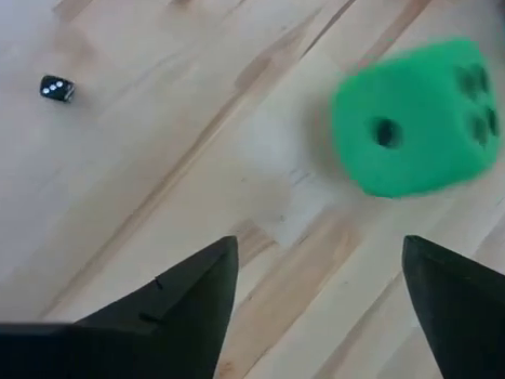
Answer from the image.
**Question:** To move the tiny black die @ (56, 89) to the centre of the picture, should it be slid left or right?
**Answer:** Right.

**Question:** Would it be false to say the green die @ (415, 119) is to the left of the tiny black die @ (56, 89) from the camera's view?
**Answer:** Yes.

